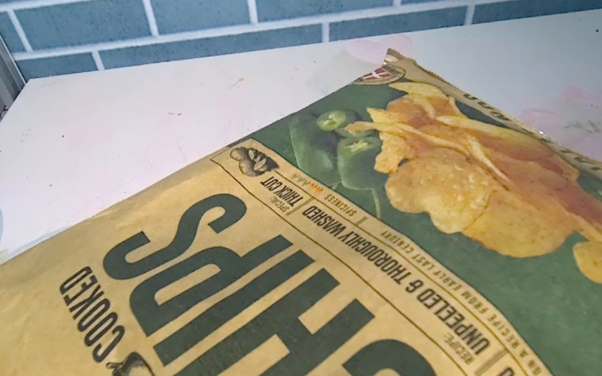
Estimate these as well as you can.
The range from the camera to the yellow-olive chips bag at (335, 350) is 117 mm.
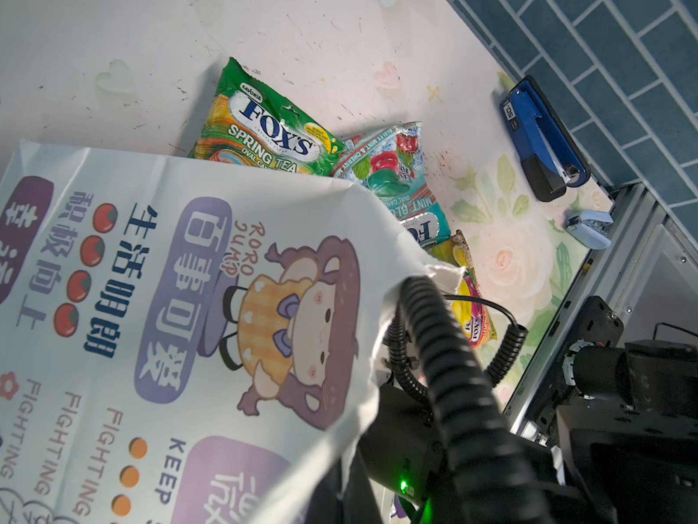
The range from the camera to the dark blue stapler at (542, 136) is 423 mm.
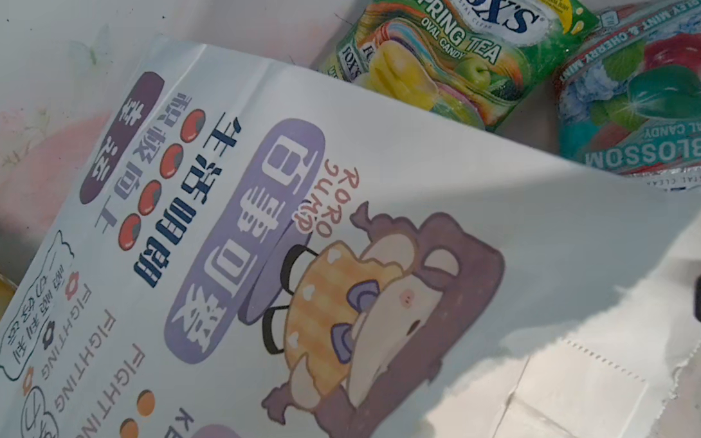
The range from the camera to the surface at (29, 156) is 361 mm.
